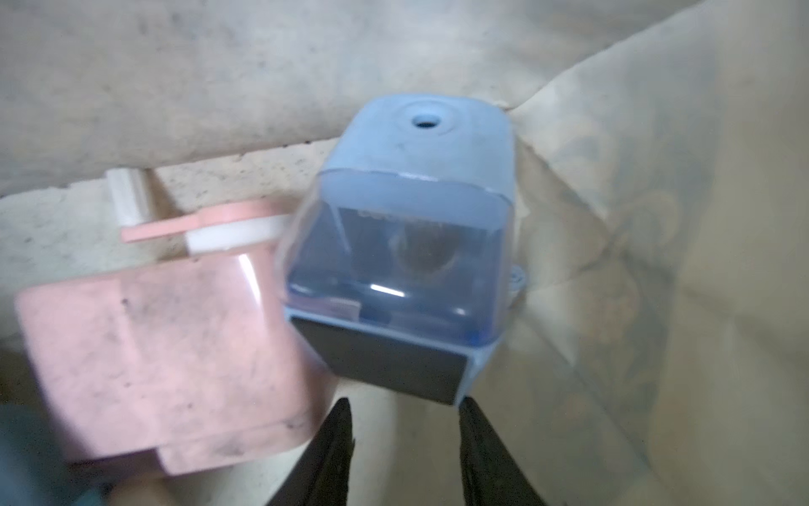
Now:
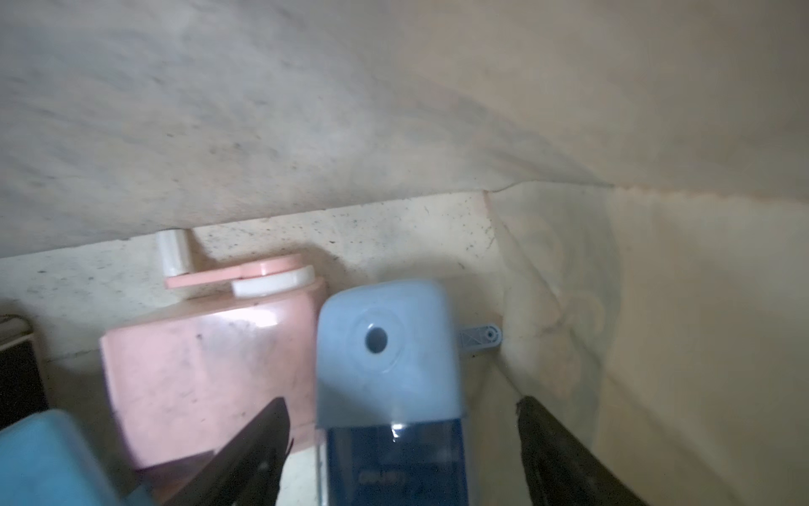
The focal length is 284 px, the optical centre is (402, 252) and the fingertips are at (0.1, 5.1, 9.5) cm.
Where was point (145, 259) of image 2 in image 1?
[94, 213]
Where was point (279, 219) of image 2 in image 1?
[255, 157]
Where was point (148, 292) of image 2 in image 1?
[104, 255]
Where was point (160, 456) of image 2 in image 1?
[94, 450]
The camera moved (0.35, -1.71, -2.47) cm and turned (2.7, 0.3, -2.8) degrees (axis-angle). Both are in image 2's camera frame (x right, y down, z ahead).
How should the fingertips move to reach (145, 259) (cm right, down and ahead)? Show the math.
Match in image 1: (94, 213)
Lens distortion: small
Without the rotation = (94, 213) rotated by (-2.7, -0.3, 2.8) degrees = (95, 211)
Shift in x = 95 - 145 = -50 px
Pixels from centre = 95 - 402 = -307 px
Depth = (focal length * move right - pixels from centre * move ahead) / shift = (284 * 0.35 - (-307) * (-2.47)) / (-50) = (99.4 - 758.29) / (-50) = -658.89 / (-50) = 13.2 cm
Right of the camera = (x - centre x) * depth / focal length = (145 - 402) * 13.2 / 284 = -11.9 cm
Down from the camera = (y - centre y) * depth / focal length = (259 - 252) * 13.2 / 284 = 0.3 cm
From the fingertips = (right, down, depth) - fingertips = (-11.9, 0.3, 13.2) - (0.1, 5.1, 9.5) = (-12.0, -4.8, 3.7) cm
Between the fingers? no
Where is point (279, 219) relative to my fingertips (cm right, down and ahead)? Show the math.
Match in image 1: (255, 157)
Lens distortion: small
Without the rotation = (255, 157) rotated by (-2.7, -0.3, 2.8) degrees = (260, 164)
Shift in y = 164 - 219 = -55 px
Pixels from centre = 164 - 252 = -88 px
Depth = (focal length * move down - pixels from centre * move ahead) / shift = (284 * (-1.71) - (-88) * (-2.47)) / (-55) = (-485.64 - 217.36) / (-55) = -703 / (-55) = 12.8 cm
Right of the camera = (x - centre x) * depth / focal length = (279 - 402) * 12.8 / 284 = -5.5 cm
Down from the camera = (y - centre y) * depth / focal length = (219 - 252) * 12.8 / 284 = -1.5 cm
From the fingertips = (right, down, depth) - fingertips = (-5.5, -1.5, 12.8) - (0.1, 5.1, 9.5) = (-5.6, -6.6, 3.3) cm
Between the fingers? no
